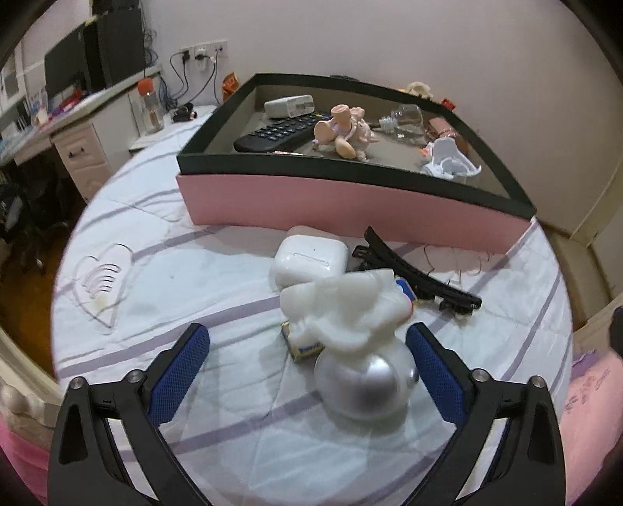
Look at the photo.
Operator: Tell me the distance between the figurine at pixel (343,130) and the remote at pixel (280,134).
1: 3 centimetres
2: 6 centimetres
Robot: 2
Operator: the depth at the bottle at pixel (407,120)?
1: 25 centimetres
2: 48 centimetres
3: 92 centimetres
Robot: 1
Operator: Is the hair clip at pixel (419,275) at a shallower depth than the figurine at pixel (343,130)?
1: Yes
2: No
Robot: 1
